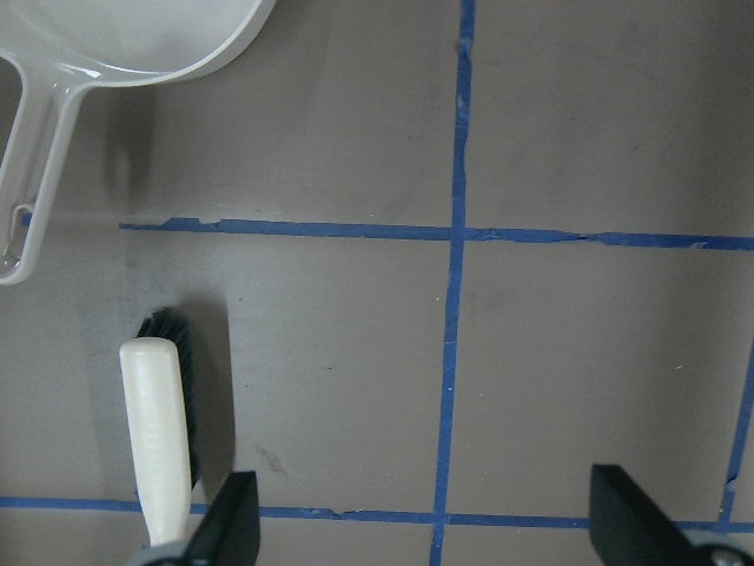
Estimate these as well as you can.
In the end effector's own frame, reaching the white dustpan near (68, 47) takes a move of twenty-three centimetres to the left, twenty centimetres up and twenty-four centimetres forward.
